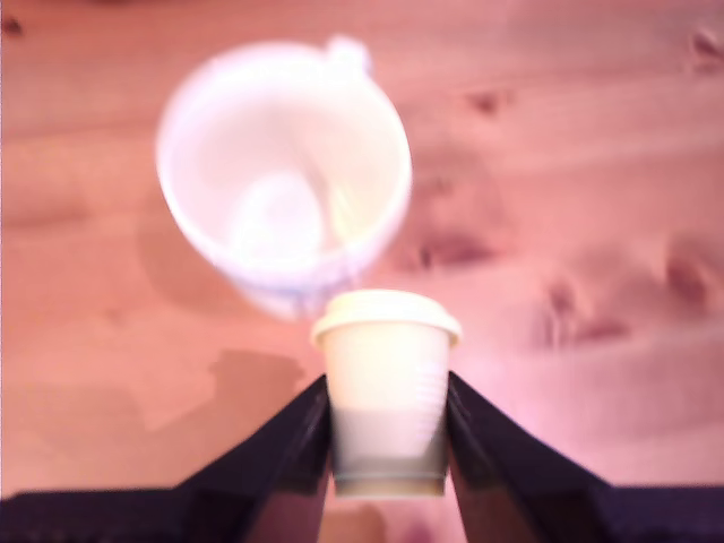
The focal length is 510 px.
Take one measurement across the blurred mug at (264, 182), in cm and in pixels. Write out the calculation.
True size ≈ 8.4 cm
Endpoints: (177, 226), (399, 117)
Size in the image = √((399 − 177)² + (226 − 117)²) = 247 px
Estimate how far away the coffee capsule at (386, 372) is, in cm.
10.6
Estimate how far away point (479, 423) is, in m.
0.100
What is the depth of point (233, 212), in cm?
23.7
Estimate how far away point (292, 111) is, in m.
0.204
